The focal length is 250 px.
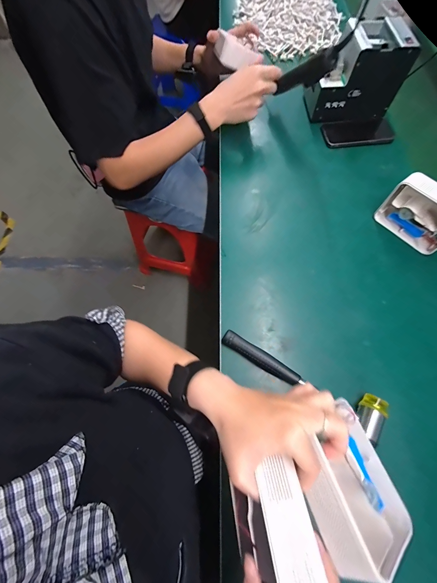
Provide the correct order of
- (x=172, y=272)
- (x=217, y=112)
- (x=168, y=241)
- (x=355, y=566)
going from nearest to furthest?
1. (x=355, y=566)
2. (x=217, y=112)
3. (x=172, y=272)
4. (x=168, y=241)

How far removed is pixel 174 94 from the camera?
0.741m

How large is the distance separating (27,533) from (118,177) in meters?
0.583

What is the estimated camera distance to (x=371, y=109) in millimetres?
601

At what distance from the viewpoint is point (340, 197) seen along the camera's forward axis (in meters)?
0.638

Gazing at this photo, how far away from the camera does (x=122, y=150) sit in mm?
519

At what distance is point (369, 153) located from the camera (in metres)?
0.598

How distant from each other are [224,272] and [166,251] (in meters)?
0.733

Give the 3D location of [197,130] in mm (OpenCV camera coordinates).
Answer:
(-44, -347, 529)

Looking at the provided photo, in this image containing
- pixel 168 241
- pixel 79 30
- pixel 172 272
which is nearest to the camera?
pixel 79 30

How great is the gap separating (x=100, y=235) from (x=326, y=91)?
3.910 feet

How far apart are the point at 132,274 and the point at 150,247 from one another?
212mm

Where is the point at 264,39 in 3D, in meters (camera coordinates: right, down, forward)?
(0.142, -0.783, 0.764)

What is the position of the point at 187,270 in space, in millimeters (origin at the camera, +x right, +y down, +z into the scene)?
(-143, -94, 1123)

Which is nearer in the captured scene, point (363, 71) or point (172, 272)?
point (363, 71)

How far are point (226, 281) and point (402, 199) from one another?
48.3cm

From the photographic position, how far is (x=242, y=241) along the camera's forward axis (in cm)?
76.1

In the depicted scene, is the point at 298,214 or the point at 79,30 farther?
the point at 298,214

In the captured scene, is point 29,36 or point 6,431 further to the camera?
point 29,36

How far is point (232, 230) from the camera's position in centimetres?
74.0

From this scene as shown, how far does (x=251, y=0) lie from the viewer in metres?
0.872

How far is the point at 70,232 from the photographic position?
137.1 cm

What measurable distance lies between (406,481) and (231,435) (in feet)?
2.471
